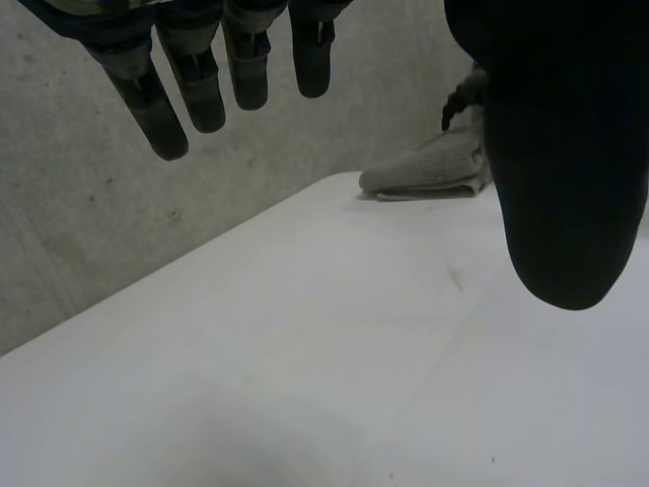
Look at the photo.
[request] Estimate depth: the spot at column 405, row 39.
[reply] 122.7 cm
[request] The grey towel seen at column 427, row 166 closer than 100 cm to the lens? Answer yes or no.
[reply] Yes
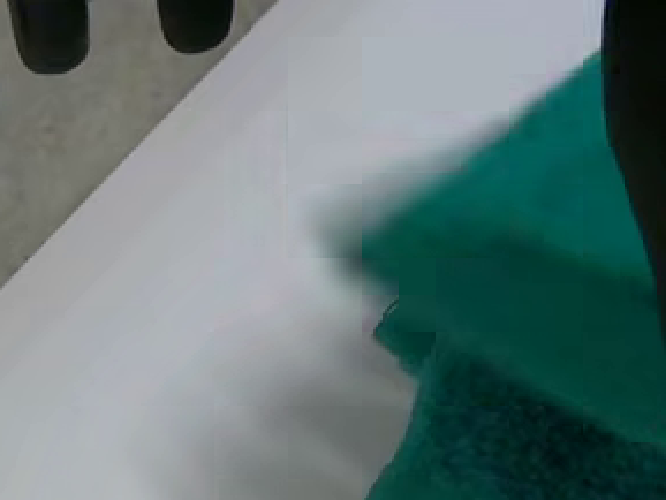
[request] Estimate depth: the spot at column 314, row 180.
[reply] 35.9 cm
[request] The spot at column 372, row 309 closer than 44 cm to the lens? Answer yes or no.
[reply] Yes
